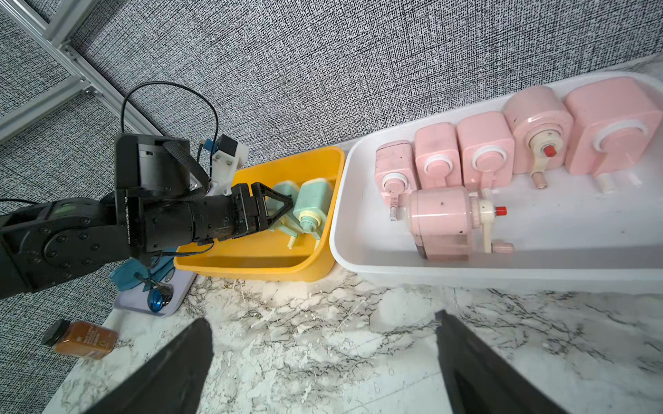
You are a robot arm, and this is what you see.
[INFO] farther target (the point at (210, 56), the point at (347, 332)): the point at (210, 56)
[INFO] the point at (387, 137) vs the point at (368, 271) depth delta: 14cm
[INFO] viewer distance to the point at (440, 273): 23cm
